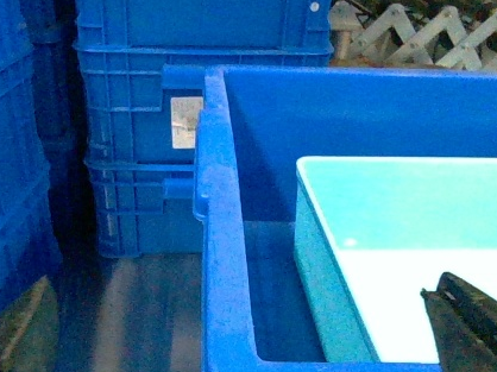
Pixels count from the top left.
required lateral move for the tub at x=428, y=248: Right.
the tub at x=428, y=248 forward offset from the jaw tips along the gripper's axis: 30.9 centimetres.
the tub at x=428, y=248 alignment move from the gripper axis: Right: 22.2 centimetres, then down: 22.9 centimetres.
